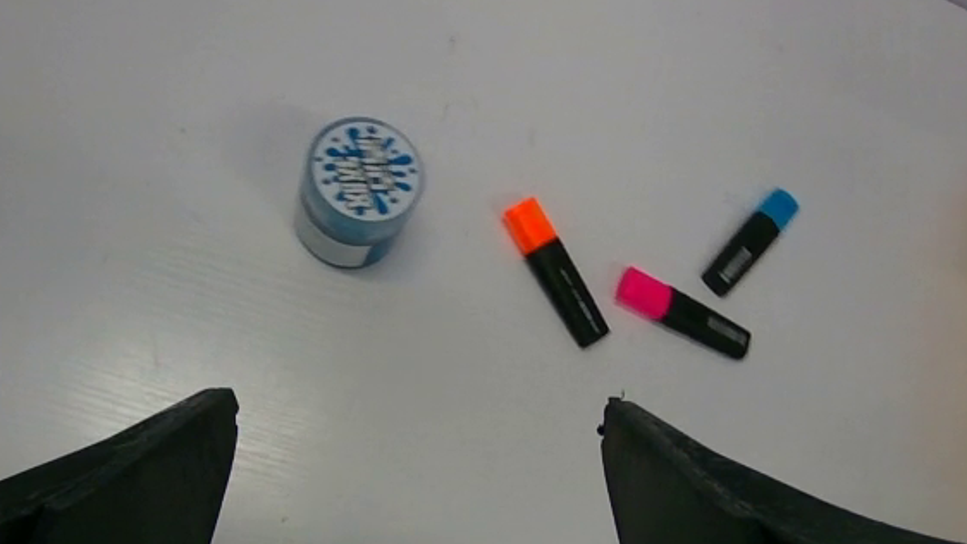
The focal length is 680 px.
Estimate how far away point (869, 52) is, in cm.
60.1
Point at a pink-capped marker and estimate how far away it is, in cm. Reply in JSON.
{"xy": [642, 293], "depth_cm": 45.1}
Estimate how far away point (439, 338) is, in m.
0.42
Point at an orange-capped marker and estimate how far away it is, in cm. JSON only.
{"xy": [529, 224], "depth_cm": 43.8}
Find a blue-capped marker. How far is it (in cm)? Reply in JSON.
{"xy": [776, 209], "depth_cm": 50.6}
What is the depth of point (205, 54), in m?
0.42
